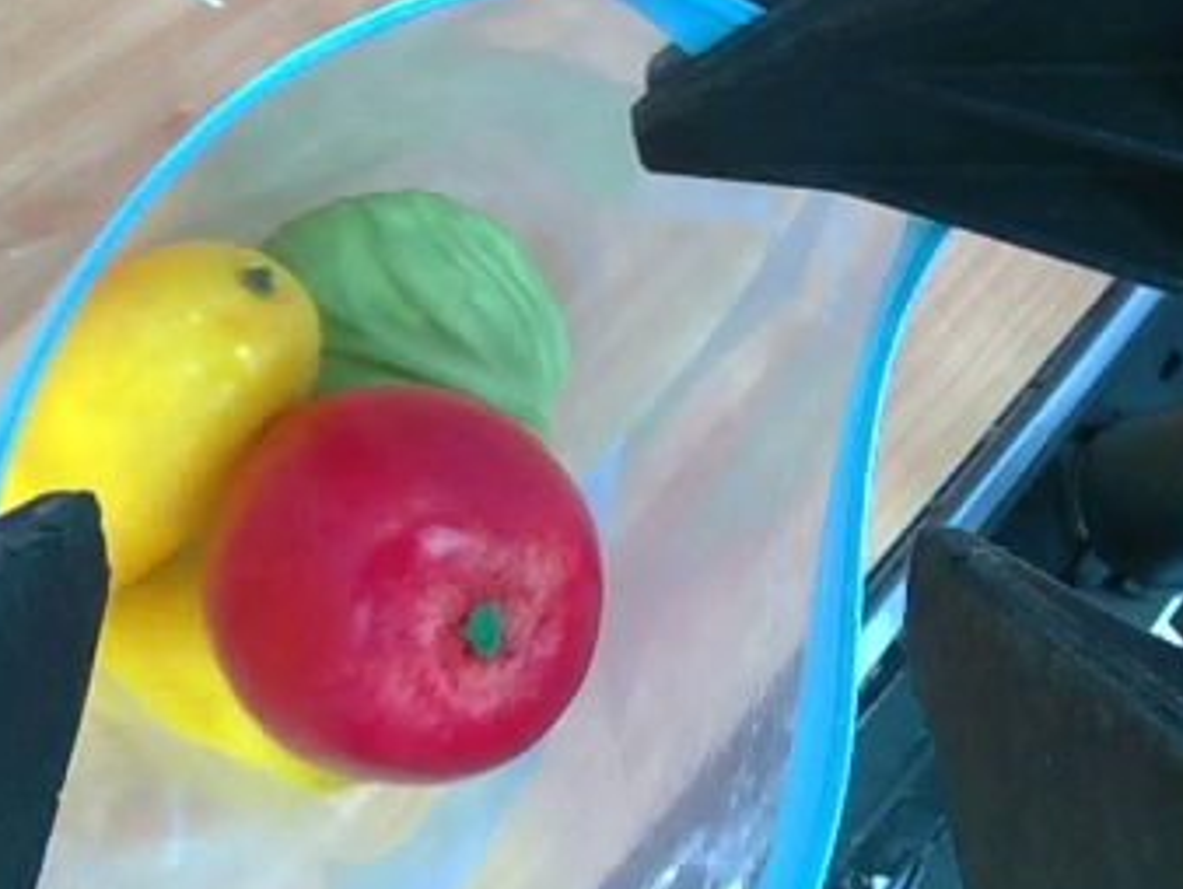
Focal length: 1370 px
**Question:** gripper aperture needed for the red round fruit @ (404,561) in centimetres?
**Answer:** Approx. 7.5 cm

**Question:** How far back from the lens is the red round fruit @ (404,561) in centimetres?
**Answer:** Approx. 24.3 cm

